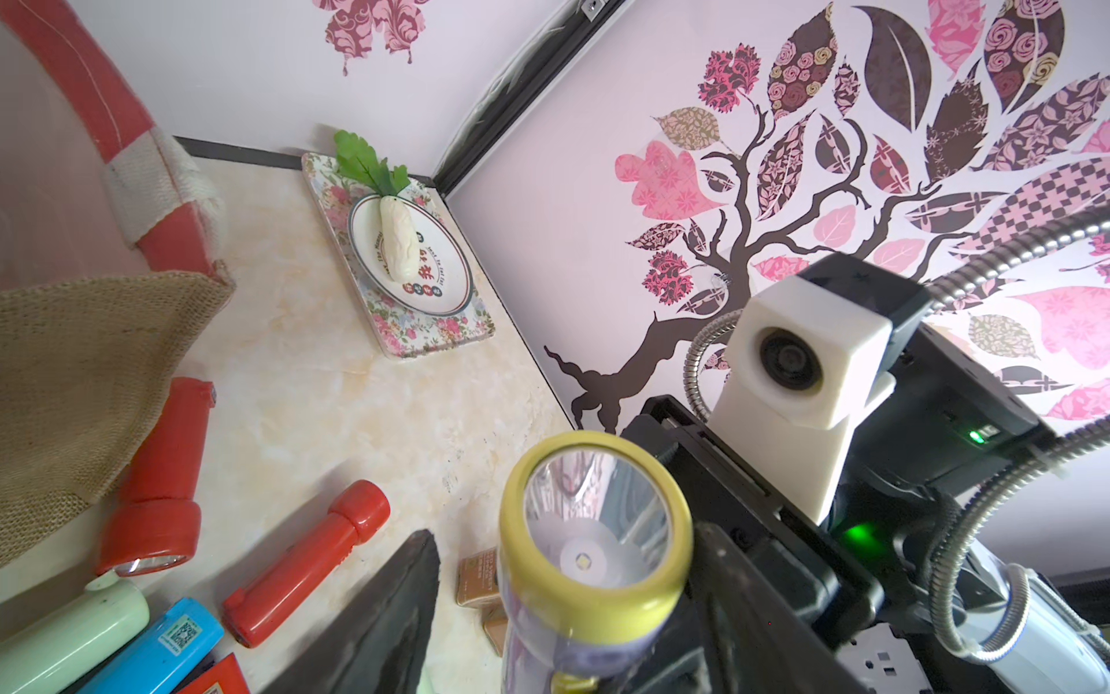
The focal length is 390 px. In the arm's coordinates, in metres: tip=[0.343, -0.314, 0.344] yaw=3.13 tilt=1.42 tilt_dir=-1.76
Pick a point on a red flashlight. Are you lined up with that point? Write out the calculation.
Red flashlight: at (260, 605)
Spot straight below the gripper: (559, 551)
Offset right in the picture ≈ 0.010 m (measured in the arm's xy plane; from this camera angle, the point appears left of the landing spot)
Offset up in the picture ≈ 0.050 m (measured in the arm's xy plane; from this camera angle, the point appears below the landing spot)
Picture right, in the arm's axes = (cos(yaw), sin(yaw)) = (cos(3.13), sin(3.13)) = (-1.000, 0.012)
Picture up, in the arm's axes = (-sin(yaw), cos(yaw)) = (-0.012, -1.000)
Move = offset right * picture right + offset up * picture up = 0.010 * (-1.000, 0.012) + 0.050 * (-0.012, -1.000) = (-0.011, -0.050) m
Goal = tip + move = (0.343, -0.314) + (-0.011, -0.050) = (0.332, -0.364) m
Distance to move = sqrt((-0.011)^2 + (-0.050)^2) = 0.051 m
Lined up (within 0.02 m)? 0.051 >= 0.02, so no
